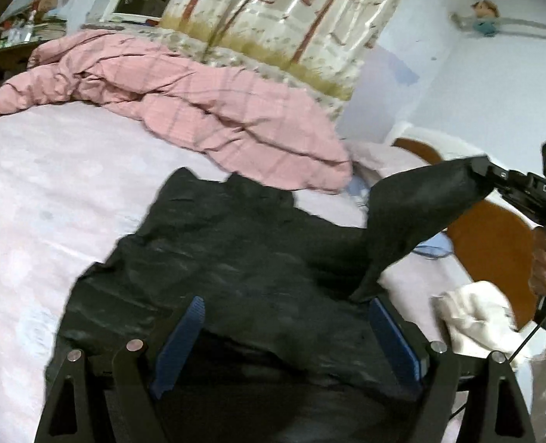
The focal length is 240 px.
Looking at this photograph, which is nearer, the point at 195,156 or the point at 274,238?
the point at 274,238

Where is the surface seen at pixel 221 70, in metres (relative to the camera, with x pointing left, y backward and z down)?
(0.160, -0.606, -0.460)

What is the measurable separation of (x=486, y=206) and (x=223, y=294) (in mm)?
1040

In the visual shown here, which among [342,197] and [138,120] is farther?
[342,197]

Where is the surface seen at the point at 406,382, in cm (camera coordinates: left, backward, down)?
(-4.7, -5.9, 5.7)

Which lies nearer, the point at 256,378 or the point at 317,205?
the point at 256,378

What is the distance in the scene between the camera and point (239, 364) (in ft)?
0.687

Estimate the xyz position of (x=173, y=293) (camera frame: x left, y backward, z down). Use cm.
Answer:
(11.6, -25.0, 8.2)

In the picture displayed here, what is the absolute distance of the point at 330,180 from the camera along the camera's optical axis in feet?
2.540

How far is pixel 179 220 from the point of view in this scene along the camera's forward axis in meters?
0.320

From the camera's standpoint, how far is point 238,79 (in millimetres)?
603

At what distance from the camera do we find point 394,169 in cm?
78.0

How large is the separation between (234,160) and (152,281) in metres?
0.443

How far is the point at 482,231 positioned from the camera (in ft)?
2.249

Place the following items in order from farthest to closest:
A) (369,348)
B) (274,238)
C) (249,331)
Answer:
(274,238), (369,348), (249,331)

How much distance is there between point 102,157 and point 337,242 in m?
0.555

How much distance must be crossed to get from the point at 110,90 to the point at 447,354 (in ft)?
3.091

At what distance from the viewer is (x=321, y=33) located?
38.08 inches

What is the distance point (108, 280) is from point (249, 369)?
18.8 cm

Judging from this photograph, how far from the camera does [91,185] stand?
0.346 m

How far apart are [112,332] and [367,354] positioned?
334mm

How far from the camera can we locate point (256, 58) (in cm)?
99.0

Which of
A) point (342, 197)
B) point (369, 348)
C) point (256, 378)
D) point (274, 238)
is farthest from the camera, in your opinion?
point (342, 197)
